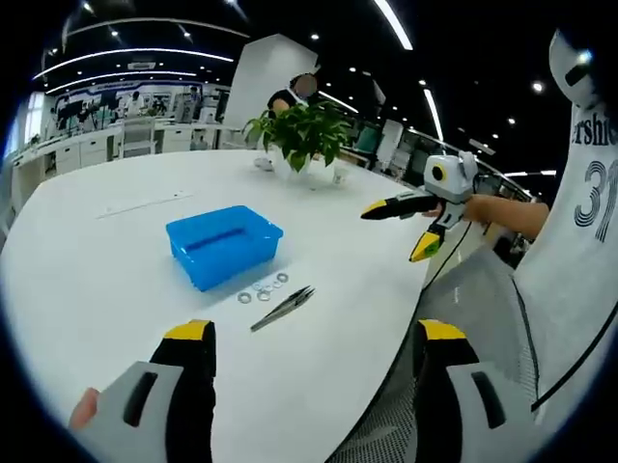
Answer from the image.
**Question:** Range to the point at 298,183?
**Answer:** about 79.2 cm

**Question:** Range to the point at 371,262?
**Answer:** about 42.6 cm

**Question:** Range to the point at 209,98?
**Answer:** about 337.2 cm

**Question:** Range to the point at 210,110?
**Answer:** about 274.5 cm

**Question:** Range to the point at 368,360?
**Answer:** about 21.9 cm

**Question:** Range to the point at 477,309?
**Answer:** about 20.5 cm

